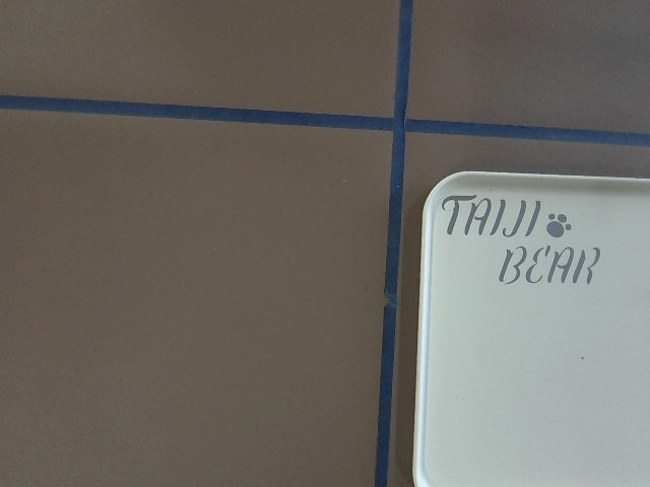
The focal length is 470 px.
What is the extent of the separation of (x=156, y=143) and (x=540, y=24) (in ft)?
1.010

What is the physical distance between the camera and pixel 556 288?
372mm

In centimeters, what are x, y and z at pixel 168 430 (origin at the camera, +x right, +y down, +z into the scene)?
(-12.1, 14.2, 36.4)

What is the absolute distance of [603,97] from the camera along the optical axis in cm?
37.0

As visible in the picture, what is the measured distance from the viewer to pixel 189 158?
0.355 metres

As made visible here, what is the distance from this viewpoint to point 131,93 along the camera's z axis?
35.0cm

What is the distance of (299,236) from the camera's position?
14.26 inches

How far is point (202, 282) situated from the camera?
36.0 centimetres

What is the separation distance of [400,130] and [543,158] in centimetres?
11.5

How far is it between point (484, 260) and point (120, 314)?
0.283 meters

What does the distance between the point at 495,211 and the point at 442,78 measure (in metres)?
0.110

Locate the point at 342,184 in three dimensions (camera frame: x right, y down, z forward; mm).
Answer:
(13, -48, 362)

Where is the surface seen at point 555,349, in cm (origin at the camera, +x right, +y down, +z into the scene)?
(18.2, 8.2, 37.4)

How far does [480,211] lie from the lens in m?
0.366

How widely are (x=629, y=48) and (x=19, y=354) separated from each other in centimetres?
52.7

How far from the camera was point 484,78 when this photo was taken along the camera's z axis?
36.4cm

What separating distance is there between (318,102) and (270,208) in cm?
8.8

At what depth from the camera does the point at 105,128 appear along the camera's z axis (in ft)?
1.150
